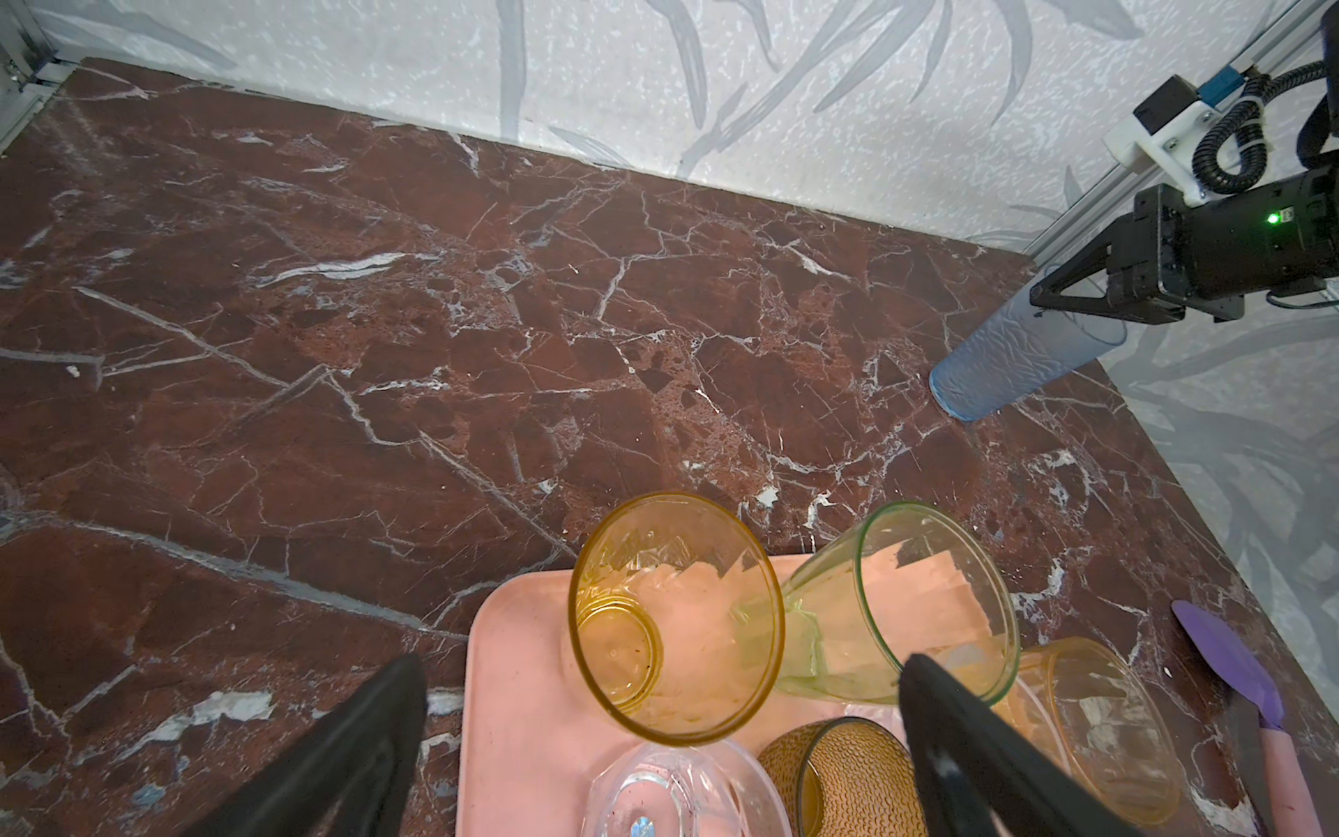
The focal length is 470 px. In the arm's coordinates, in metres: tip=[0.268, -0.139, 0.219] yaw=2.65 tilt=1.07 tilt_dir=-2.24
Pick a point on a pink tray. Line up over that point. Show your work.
Pink tray: at (541, 739)
Where the gripper would land: (595, 711)
Error right in the image ≈ -0.003 m
Error up in the image ≈ -0.005 m
Image right, in the arm's axes = (cos(yaw), sin(yaw)) = (cos(2.65), sin(2.65)) = (-0.882, 0.472)
Image up, in the arm's axes = (-sin(yaw), cos(yaw)) = (-0.472, -0.882)
Move = error right · image right + error up · image up = -0.003 · (-0.882, 0.472) + (-0.005) · (-0.472, -0.882) = (0.005, 0.003) m
New position = tip + move = (0.268, -0.139) + (0.005, 0.003) = (0.273, -0.136) m
Distance to move = √(0.005² + 0.003²) = 0.006 m
Lined up to begin with (within 0.02 m)? 0.006 < 0.02, so yes
